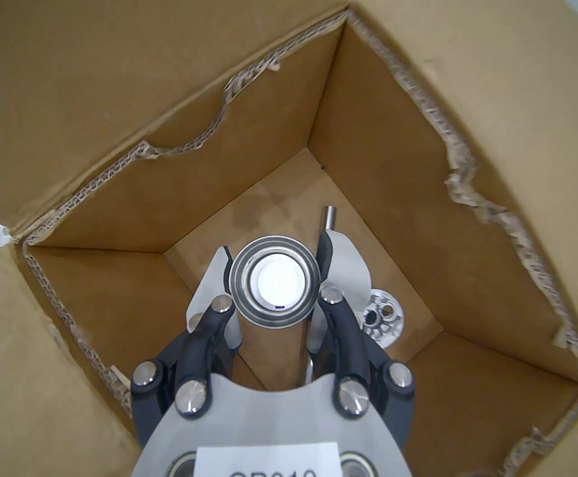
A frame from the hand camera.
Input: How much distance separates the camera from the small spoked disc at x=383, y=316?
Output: 0.212 m
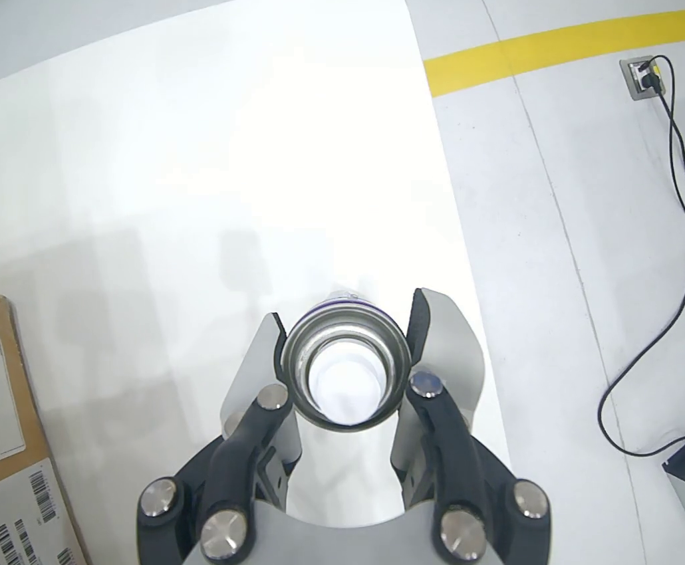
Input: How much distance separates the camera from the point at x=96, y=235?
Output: 0.536 m
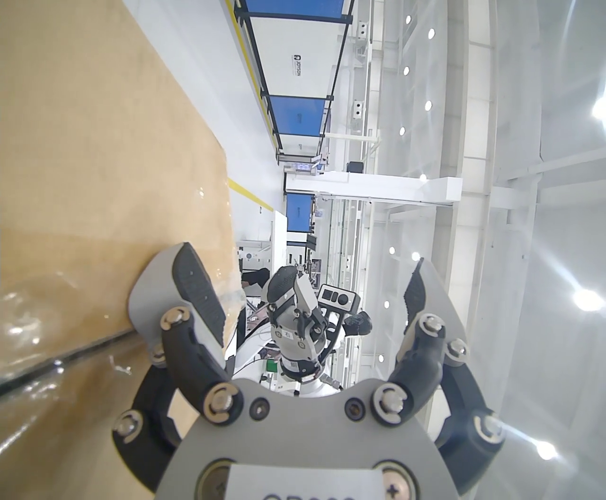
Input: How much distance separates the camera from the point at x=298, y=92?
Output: 3.273 m
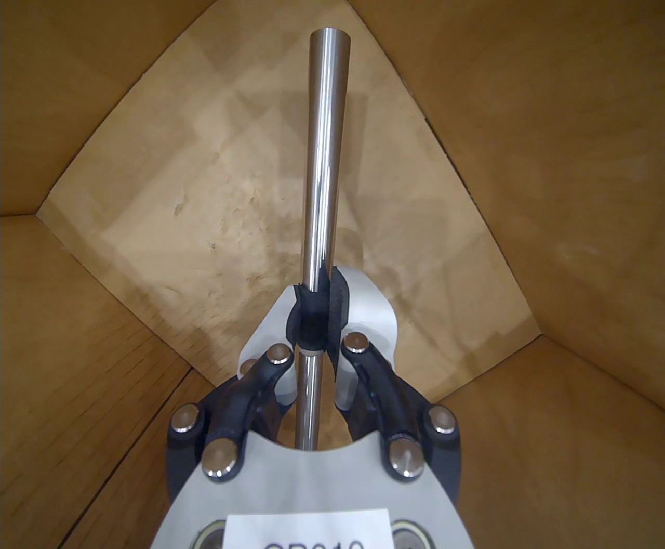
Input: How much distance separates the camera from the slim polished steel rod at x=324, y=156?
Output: 0.093 m
